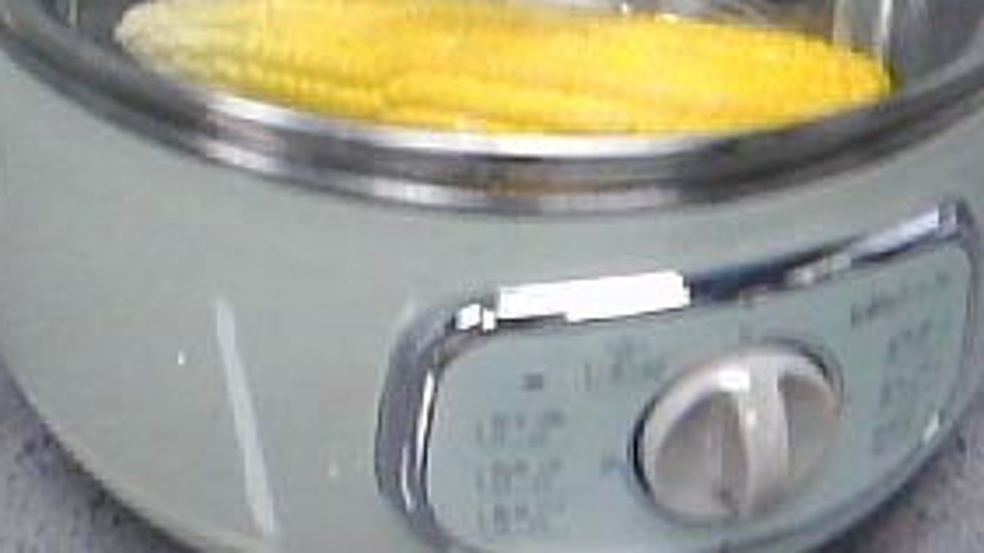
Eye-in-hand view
**Question:** If the image were flipped only top to bottom, which side of the knob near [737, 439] would the yellow corn cob be on, left or right?
**Answer:** left

**Question:** Sweeping across the picture rightward, which of the yellow corn cob or the knob gets touched last?
**Answer:** the knob

